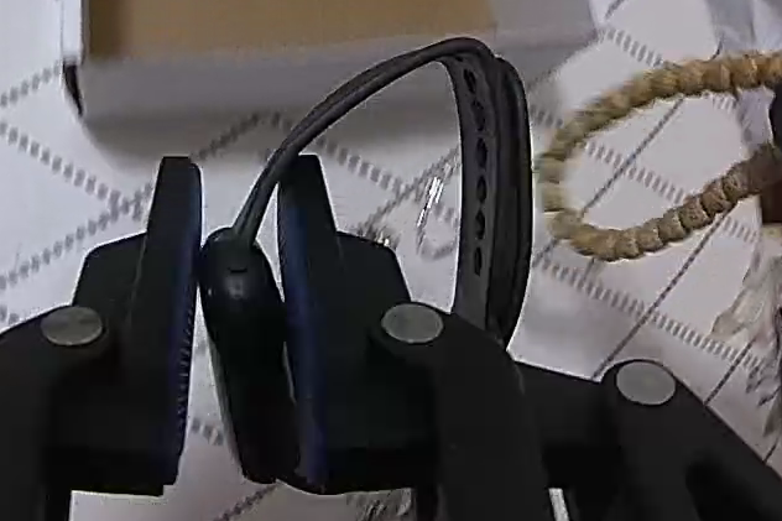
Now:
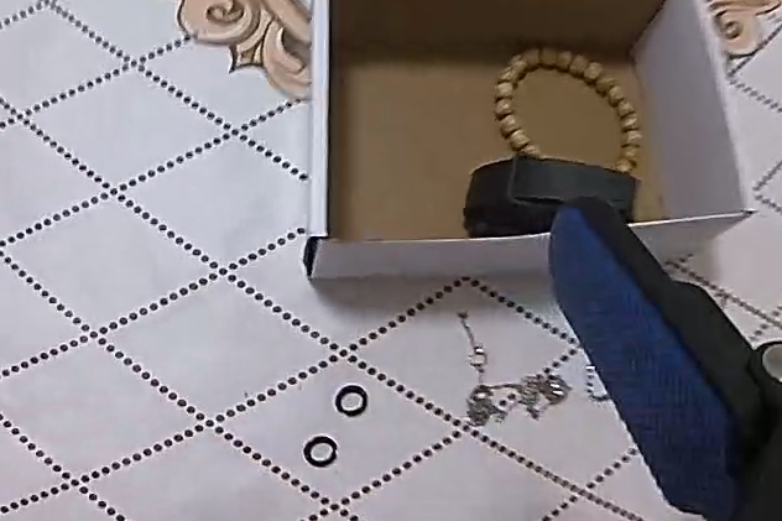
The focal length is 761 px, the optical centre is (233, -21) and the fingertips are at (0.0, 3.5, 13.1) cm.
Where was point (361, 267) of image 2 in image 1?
[138, 102]
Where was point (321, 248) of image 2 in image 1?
[82, 76]
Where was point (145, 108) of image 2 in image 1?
out of view
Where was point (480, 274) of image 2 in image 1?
[282, 106]
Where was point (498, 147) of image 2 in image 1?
out of view
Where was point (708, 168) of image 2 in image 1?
out of view
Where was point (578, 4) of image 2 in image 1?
out of view
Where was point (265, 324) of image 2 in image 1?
[33, 175]
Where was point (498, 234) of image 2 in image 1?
[296, 55]
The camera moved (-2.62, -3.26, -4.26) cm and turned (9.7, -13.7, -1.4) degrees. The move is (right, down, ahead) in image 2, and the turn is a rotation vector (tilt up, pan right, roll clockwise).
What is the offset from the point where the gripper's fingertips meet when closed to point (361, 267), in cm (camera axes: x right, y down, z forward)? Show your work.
In image 1: (138, 102)
Lens distortion: too large to triangulate
Depth ~ 28.8 cm
Right of the camera ~ 5.2 cm
Down from the camera ~ 11.6 cm
From the fingertips = (right, down, depth) - fingertips = (5.2, 11.6, 28.8) - (0.0, 3.5, 13.1) = (5.2, 8.1, 15.7) cm
If I closed now, would that point be between the fingertips? no
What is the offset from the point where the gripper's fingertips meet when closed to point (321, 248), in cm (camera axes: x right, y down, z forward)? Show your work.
In image 1: (82, 76)
Lens distortion: too large to triangulate
Depth ~ 26.6 cm
Right of the camera ~ 3.2 cm
Down from the camera ~ 9.9 cm
From the fingertips = (right, down, depth) - fingertips = (3.2, 9.9, 26.6) - (0.0, 3.5, 13.1) = (3.2, 6.4, 13.5) cm
If I closed now, would that point be between the fingertips? no
